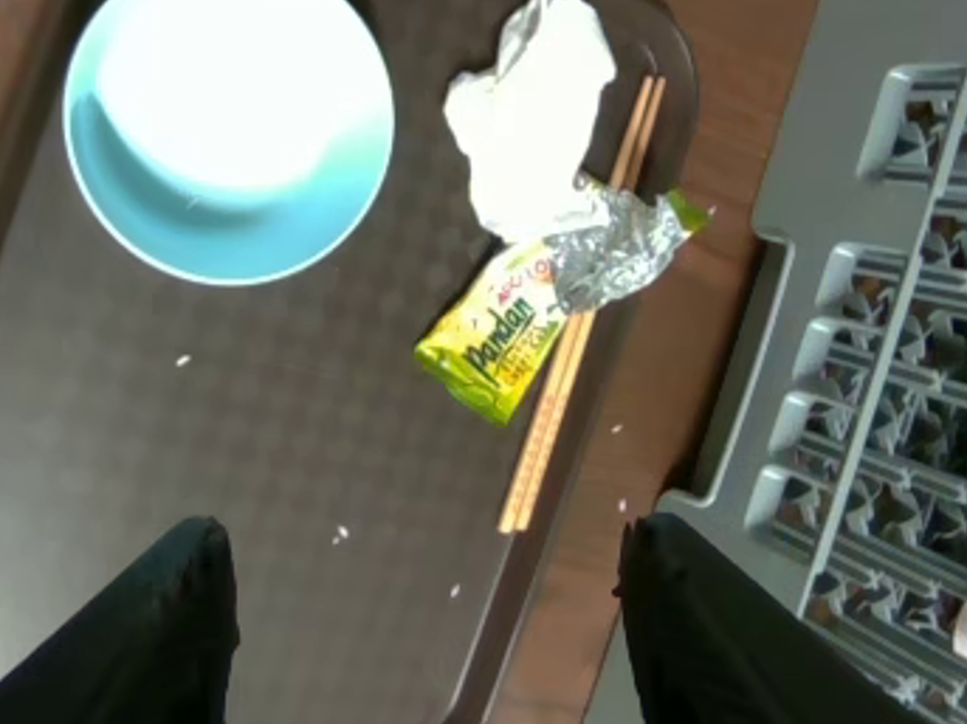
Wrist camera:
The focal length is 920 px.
The approach depth from the fingertips to the blue plate at column 218, row 240 is about 0.254 m.
Depth-wise, along the approach, the yellow-green snack wrapper at column 483, row 350 lies in front of the fingers by 0.297 m.
To center on the yellow-green snack wrapper at column 483, row 350, the arm must translate right.
